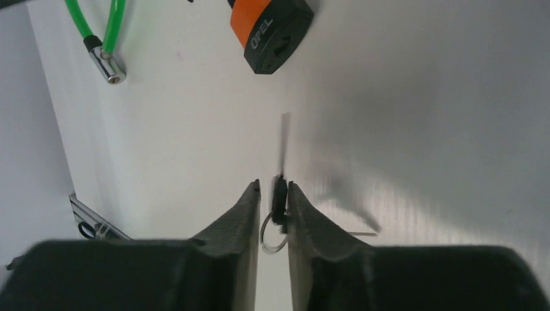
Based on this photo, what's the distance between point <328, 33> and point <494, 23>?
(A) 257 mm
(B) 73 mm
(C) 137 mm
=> (B) 73 mm
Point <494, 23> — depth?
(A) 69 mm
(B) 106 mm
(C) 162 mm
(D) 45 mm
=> (B) 106 mm
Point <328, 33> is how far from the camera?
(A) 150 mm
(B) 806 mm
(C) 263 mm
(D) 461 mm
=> (A) 150 mm
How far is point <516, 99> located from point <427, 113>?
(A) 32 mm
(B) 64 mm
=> (A) 32 mm
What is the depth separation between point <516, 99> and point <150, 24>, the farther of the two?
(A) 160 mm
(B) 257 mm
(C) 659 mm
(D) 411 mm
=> (A) 160 mm
